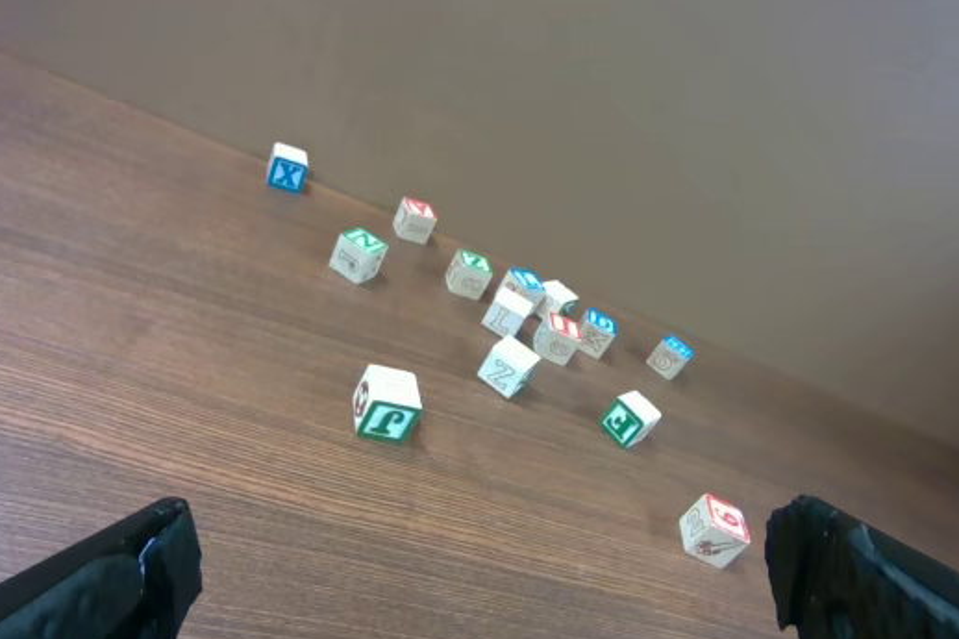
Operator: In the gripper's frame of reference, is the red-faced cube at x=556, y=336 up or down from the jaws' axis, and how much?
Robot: 0.165 metres down
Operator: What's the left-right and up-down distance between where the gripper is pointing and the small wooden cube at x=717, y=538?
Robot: 0.142 metres to the right, 0.224 metres down
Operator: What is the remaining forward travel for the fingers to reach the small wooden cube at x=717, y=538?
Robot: approx. 0.212 metres
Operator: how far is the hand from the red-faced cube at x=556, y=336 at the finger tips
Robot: approx. 0.414 metres
